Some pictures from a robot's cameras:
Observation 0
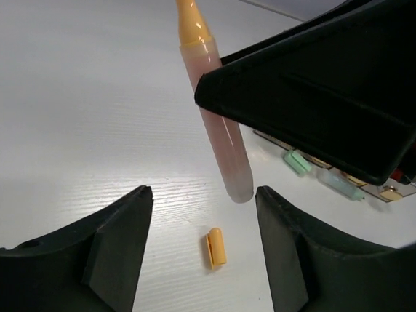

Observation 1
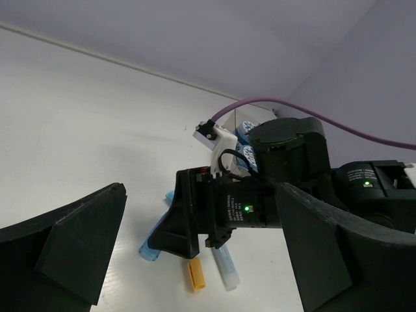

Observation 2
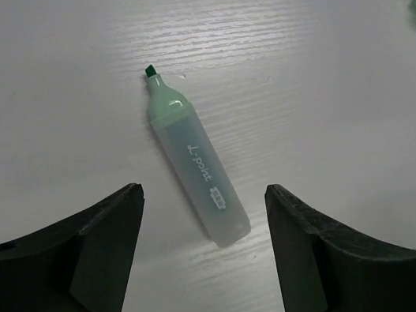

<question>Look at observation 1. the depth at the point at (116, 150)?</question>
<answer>43.3 cm.</answer>
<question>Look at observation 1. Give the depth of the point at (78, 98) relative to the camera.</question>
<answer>46.6 cm.</answer>
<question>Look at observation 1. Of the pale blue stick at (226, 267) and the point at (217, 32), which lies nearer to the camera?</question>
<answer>The pale blue stick at (226, 267).</answer>
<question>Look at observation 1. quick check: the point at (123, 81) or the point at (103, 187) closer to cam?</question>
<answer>The point at (103, 187).</answer>
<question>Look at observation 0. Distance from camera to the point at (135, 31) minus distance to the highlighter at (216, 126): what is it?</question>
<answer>30.8 cm.</answer>
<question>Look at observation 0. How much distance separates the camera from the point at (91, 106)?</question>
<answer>34.4 cm.</answer>
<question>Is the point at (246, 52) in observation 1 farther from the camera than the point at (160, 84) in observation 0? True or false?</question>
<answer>True.</answer>
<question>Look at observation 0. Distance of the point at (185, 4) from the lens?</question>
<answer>11.1 cm.</answer>
